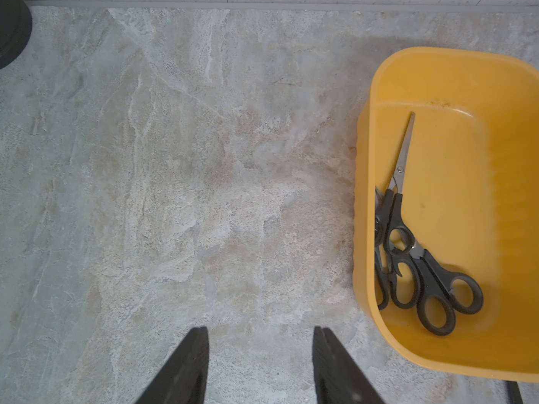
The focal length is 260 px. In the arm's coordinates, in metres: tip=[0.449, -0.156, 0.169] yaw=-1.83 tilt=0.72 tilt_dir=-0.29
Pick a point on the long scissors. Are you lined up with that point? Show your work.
Long scissors: at (433, 279)
Spot straight below the gripper: (260, 287)
Error right in the image ≈ 0.163 m
Error up in the image ≈ 0.007 m
Image right, in the arm's axes = (cos(yaw), sin(yaw)) = (cos(-1.83), sin(-1.83)) = (-0.256, -0.967)
Image up, in the arm's axes = (-sin(yaw), cos(yaw)) = (0.967, -0.256)
Move = error right · image right + error up · image up = 0.163 · (-0.256, -0.967) + 0.007 · (0.967, -0.256) = (-0.035, -0.159) m
New position = tip + move = (0.449, -0.156) + (-0.035, -0.159) = (0.414, -0.315) m
Distance to move = √((-0.035)² + (-0.159)²) = 0.163 m
Lined up (within 0.02 m)? 0.163 ≥ 0.02, so no
